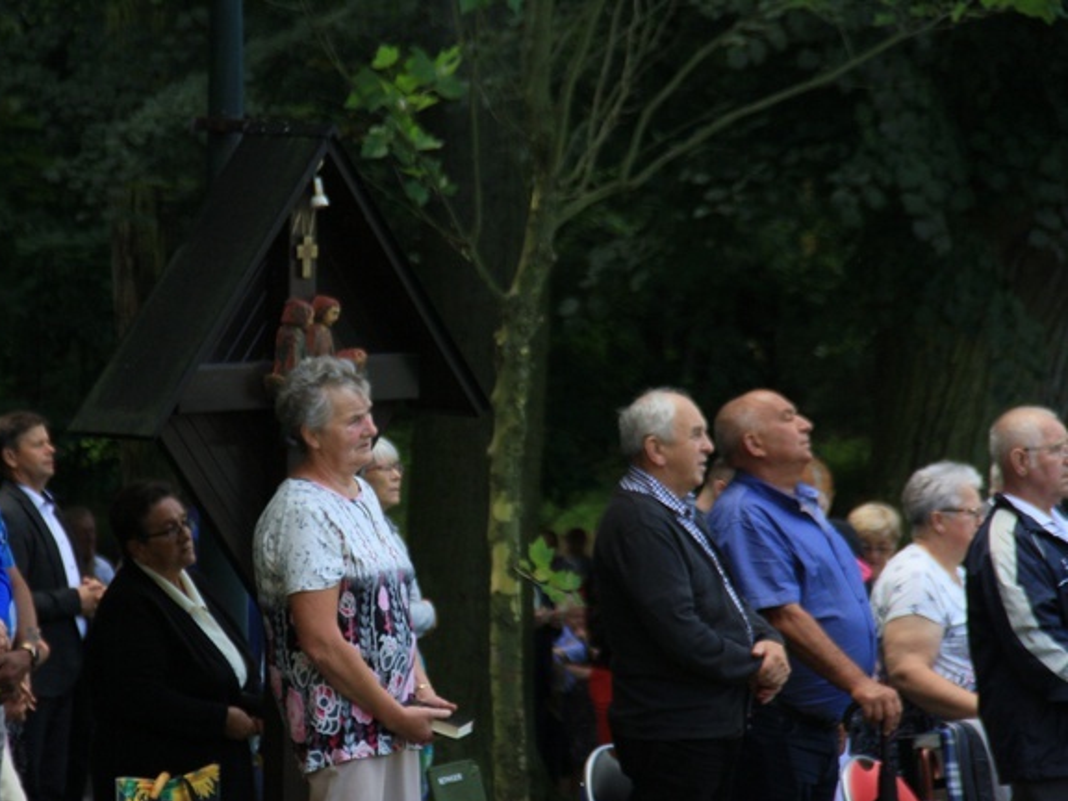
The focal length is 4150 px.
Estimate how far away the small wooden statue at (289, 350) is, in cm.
1272.7
